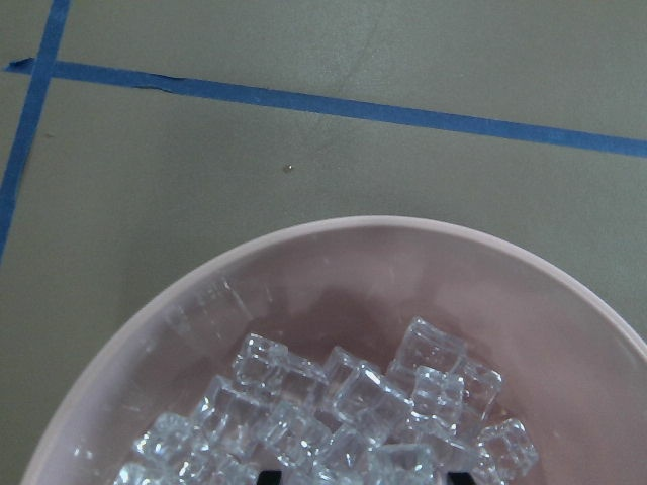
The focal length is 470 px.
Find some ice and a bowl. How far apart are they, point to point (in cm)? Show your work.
Ice: at (369, 403), depth: about 19.0 cm
Bowl: at (315, 287), depth: about 18.2 cm
Offset in the image plane: about 5.3 cm
Depth offset = 19.0 - 18.2 = 0.8 cm
Total distance = sqrt(offset in the image plane^2 + depth offset^2) = sqrt(5.3^2 + 0.8^2) = 5.4 cm
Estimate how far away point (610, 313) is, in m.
0.146
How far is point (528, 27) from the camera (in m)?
0.279
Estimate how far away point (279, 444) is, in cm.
18.4
